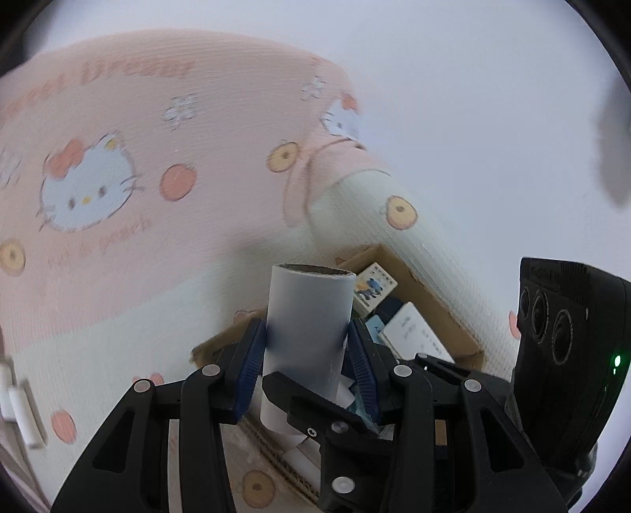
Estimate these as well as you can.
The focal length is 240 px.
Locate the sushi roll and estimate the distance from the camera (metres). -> Not in view
Find the roll and give the pixel. -> (310,315)
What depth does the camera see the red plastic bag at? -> Not in this picture
Camera-wise, pixel (379,111) or the open cardboard box seen at (426,292), which is closer? -> The open cardboard box seen at (426,292)
distance camera pixel (383,210) -> 0.372 meters
